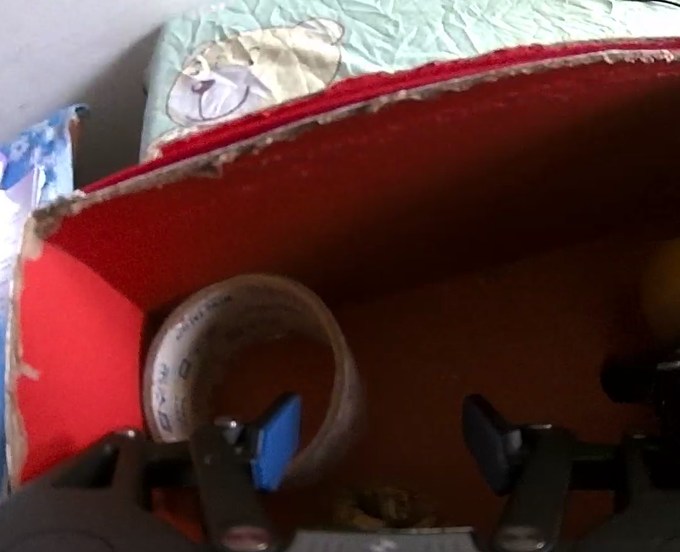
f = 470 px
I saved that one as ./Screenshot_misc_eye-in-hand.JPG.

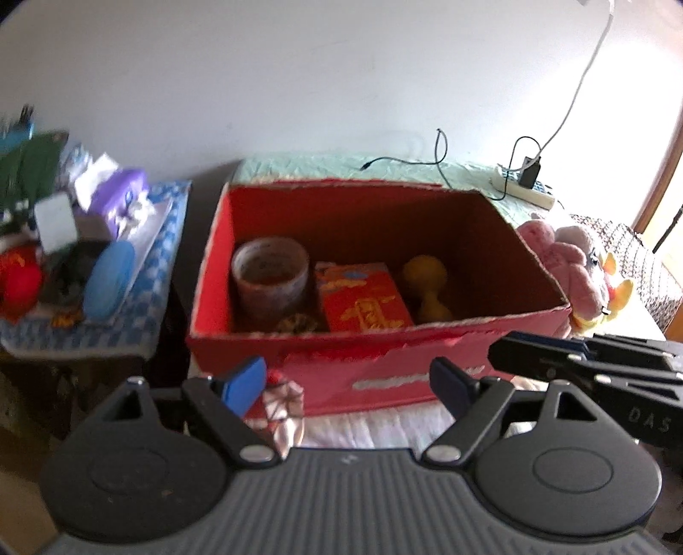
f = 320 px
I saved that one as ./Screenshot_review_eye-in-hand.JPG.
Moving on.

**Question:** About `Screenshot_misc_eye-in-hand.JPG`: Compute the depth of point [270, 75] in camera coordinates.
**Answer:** 340 millimetres

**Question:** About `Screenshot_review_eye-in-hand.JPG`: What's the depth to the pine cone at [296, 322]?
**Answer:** 293 millimetres

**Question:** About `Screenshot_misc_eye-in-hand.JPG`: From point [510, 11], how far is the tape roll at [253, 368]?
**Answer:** 356 millimetres

